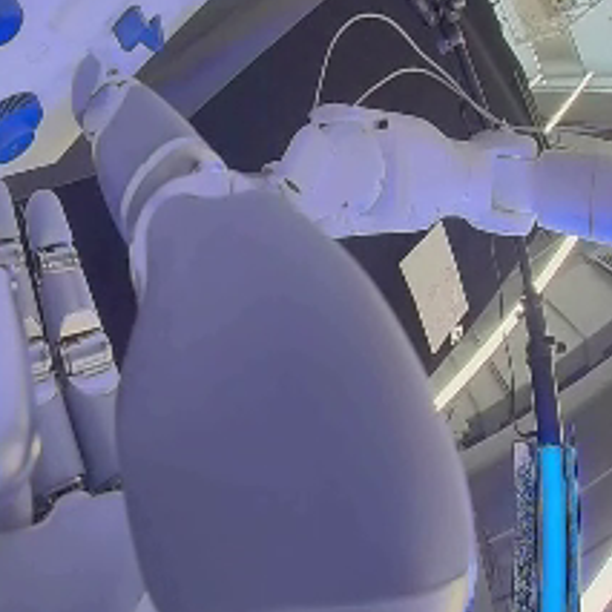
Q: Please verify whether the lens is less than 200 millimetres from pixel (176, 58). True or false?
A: False
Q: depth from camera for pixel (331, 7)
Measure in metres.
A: 0.682 metres
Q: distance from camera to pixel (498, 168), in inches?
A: 20.0 inches
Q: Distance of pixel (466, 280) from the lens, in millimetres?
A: 1309 millimetres
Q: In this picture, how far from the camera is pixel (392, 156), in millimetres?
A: 408 millimetres
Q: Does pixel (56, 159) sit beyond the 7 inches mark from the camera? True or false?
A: True
